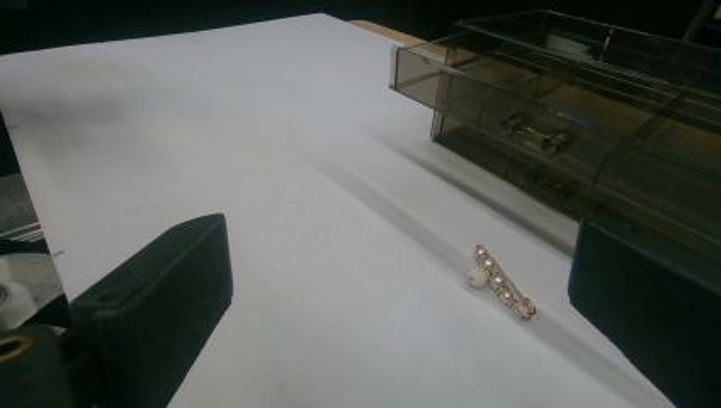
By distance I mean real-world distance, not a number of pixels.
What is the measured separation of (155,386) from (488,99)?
0.20m

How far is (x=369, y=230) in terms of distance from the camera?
25.0cm

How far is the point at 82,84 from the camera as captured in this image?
1.308 ft

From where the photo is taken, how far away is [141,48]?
50.0 cm

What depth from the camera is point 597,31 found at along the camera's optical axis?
315mm

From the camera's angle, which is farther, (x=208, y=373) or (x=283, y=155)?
(x=283, y=155)

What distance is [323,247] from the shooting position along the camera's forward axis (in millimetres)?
235

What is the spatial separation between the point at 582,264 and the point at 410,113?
0.33 metres

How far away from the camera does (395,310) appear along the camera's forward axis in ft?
0.66

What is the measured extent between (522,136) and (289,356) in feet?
0.54

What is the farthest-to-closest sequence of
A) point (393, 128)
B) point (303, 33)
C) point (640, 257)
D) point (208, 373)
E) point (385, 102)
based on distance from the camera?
point (303, 33), point (385, 102), point (393, 128), point (208, 373), point (640, 257)

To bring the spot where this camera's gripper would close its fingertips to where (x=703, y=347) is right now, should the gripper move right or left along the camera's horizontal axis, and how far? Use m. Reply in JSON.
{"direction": "right", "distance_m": 0.049}

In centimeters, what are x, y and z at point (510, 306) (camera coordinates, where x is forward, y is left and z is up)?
(20.7, -8.5, -5.8)

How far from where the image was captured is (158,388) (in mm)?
63

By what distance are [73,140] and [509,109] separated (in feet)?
1.12

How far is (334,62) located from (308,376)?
1.423ft

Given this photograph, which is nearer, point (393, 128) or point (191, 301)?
point (191, 301)

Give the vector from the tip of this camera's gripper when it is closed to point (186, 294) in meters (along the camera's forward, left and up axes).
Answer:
(-0.042, 0.042, -0.011)

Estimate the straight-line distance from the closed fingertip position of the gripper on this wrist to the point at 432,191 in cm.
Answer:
18.4

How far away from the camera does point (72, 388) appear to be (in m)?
0.05

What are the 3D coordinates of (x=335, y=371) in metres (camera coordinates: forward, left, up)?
(0.173, 0.011, -0.079)

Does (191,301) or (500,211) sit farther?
(500,211)

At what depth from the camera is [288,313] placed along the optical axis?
0.640 ft

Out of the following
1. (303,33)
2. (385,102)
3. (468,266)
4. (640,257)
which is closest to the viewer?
(640,257)

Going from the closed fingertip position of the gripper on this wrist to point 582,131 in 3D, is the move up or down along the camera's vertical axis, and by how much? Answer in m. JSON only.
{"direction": "up", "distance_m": 0.042}

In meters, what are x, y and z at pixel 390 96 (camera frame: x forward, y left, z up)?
(0.429, -0.035, 0.125)

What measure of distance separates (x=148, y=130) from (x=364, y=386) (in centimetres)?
29.5
